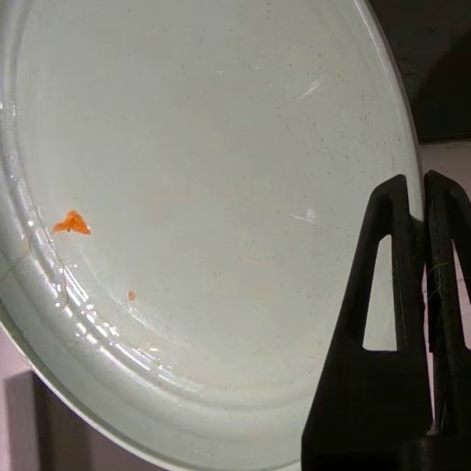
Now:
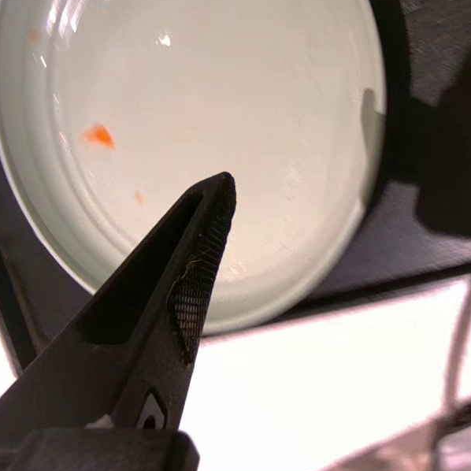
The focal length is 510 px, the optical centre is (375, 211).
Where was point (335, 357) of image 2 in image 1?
hidden
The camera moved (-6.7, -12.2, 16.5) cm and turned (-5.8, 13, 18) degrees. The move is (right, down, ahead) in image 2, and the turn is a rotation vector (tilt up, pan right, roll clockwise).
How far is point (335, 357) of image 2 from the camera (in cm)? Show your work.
In image 1: hidden, so can't triangulate
Depth by eye ≈ 24.5 cm
